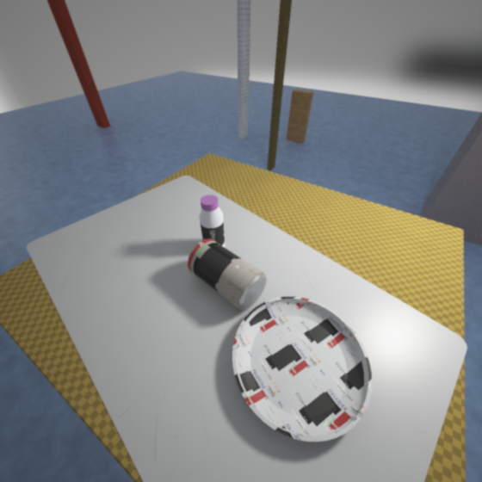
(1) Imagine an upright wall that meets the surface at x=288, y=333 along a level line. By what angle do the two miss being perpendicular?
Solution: ~0 deg.
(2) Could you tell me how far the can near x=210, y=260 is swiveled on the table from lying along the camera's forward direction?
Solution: ~49 deg.
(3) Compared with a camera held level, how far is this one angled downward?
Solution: ~44 deg.
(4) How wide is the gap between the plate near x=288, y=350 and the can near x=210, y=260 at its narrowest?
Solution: ~1 cm.
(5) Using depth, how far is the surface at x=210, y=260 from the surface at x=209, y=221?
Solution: ~8 cm.
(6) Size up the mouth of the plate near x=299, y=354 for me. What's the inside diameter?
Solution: ~17 cm.
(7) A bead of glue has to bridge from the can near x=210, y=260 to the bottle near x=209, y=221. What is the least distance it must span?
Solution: ~1 cm.
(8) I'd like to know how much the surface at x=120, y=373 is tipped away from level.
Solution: ~0 deg.
